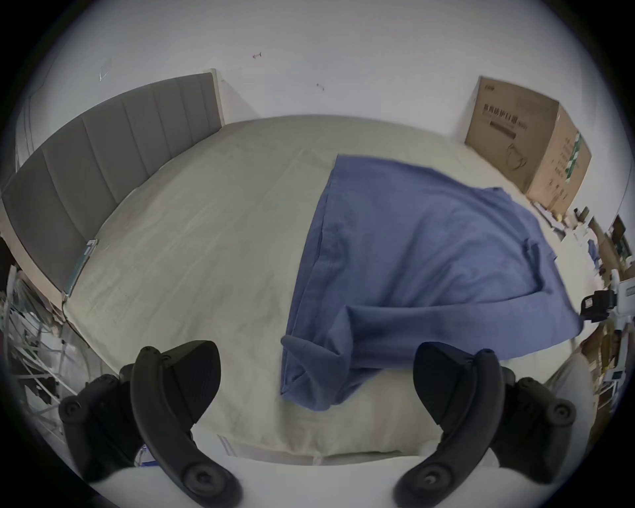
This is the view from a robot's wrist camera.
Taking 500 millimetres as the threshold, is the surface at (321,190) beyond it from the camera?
nope
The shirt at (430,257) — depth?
207 millimetres
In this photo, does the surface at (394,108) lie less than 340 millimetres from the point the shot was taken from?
nope
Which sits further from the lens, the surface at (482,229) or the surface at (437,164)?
the surface at (437,164)
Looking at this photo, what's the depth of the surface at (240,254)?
219 millimetres
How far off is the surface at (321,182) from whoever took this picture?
327 millimetres
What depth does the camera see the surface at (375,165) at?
359 millimetres
